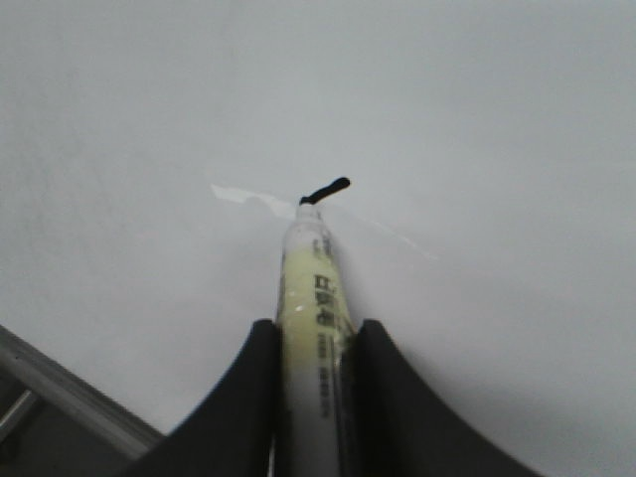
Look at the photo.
Q: Estimate the depth separation of the point at (x=216, y=309) relative to the point at (x=343, y=124).
A: about 3.1 cm
Q: If I'm looking through this camera, how far away is the point at (x=439, y=44)?
A: about 14.4 cm
Q: What's the range from the camera to the point at (x=91, y=131)?
A: about 21.5 cm
Q: what's the real distance the point at (x=91, y=131) to the point at (x=514, y=297)
A: about 18.4 cm
Q: which of the point at (x=514, y=297) and the point at (x=41, y=223) does the camera see from farther away
A: the point at (x=41, y=223)
Q: Find the distance between the point at (x=488, y=298) and the camera.
A: about 14.3 cm
